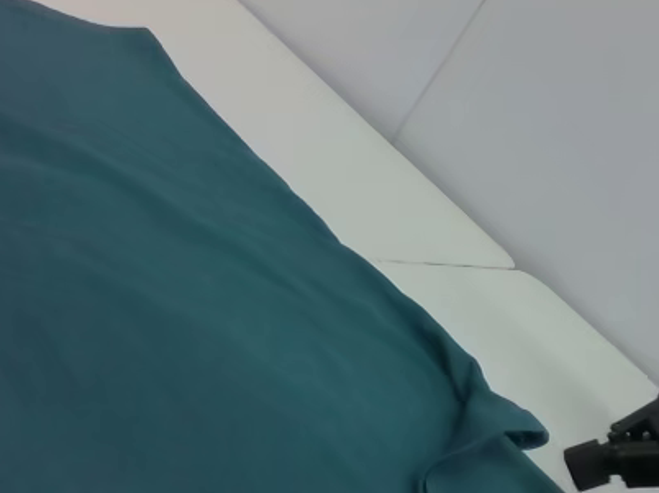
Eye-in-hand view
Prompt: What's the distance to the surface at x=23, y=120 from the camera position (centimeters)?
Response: 57.0 centimeters.

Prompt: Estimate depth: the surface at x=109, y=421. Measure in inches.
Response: 15.2 inches.

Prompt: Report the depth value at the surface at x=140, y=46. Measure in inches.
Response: 31.4 inches.

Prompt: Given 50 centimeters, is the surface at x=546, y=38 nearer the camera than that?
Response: Nope.

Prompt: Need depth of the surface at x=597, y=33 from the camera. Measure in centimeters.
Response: 87.8 centimeters.

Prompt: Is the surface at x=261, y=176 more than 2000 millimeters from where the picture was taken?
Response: Nope.

